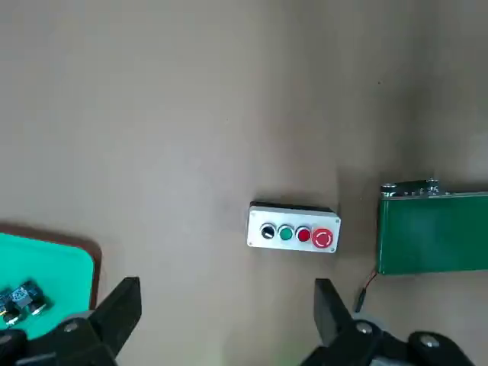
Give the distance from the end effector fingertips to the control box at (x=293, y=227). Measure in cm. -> ~40.6 cm
